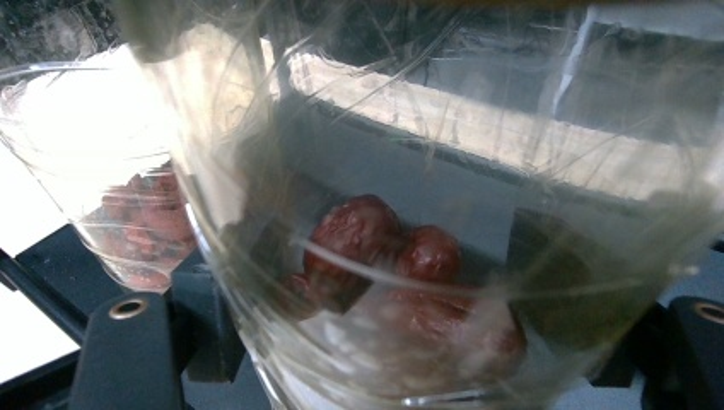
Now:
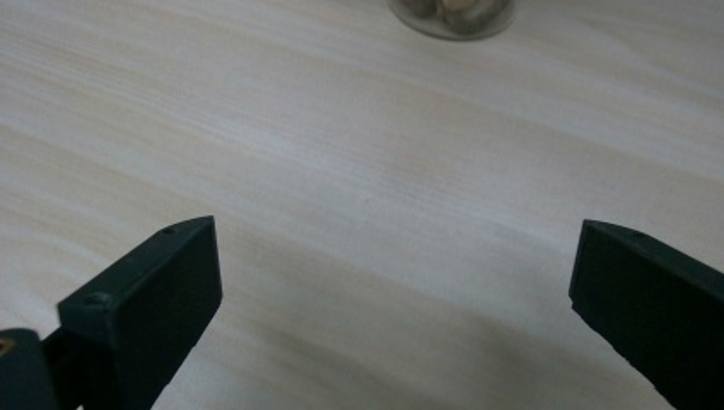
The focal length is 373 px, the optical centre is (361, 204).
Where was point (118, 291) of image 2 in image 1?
on the gripper
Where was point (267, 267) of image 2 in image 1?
out of view
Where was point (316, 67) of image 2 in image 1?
out of view
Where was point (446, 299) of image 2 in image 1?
out of view
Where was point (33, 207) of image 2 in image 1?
out of view
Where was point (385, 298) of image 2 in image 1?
out of view
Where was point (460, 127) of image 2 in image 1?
out of view
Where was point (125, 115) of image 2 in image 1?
out of view
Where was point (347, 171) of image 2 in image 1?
out of view
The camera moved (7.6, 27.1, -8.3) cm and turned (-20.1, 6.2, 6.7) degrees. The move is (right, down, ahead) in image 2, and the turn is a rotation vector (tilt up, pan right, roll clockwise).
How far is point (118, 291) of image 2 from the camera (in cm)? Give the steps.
Same point in image 1: it moves with the camera, so can't triangulate
Depth by eye ≈ 5.6 cm
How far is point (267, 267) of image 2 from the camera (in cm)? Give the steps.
Same point in image 1: out of view, so can't triangulate
Depth by eye ≈ 12.4 cm
